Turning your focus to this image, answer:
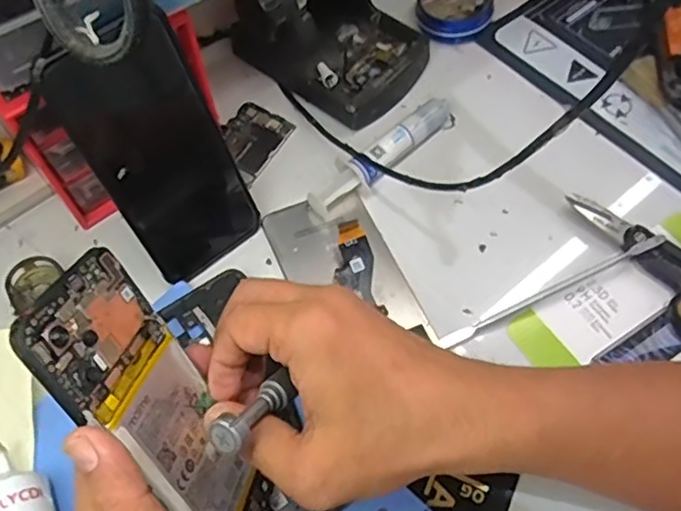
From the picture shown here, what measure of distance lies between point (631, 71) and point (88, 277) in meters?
0.43

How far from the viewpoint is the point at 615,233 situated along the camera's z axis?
1.400ft

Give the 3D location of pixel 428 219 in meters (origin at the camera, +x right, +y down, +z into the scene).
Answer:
(0.063, -0.026, 0.449)

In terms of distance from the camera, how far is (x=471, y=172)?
470 millimetres

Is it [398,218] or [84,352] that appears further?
[398,218]

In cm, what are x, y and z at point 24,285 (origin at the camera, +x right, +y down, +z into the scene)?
(-20.7, 2.0, 41.1)

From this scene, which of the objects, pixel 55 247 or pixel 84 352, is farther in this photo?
pixel 55 247

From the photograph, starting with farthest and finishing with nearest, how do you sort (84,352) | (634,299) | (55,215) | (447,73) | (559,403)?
(447,73) → (55,215) → (634,299) → (559,403) → (84,352)

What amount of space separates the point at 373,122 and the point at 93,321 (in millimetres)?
291

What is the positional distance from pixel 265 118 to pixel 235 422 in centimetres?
28.8

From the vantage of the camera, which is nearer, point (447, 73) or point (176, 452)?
point (176, 452)

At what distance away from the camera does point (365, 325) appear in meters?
0.28

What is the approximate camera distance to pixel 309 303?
0.923 ft

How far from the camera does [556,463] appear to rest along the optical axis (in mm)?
279

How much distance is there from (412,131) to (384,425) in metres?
0.26

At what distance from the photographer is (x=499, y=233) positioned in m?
0.44

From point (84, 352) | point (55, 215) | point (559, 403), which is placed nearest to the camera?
point (84, 352)

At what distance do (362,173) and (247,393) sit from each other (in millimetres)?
184

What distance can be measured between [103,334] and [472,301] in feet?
0.79

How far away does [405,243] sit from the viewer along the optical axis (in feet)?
1.44

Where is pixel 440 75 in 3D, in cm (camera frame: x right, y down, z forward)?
(8.1, -14.6, 51.5)

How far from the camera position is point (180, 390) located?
296 mm

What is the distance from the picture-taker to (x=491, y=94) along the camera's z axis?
50.9 cm
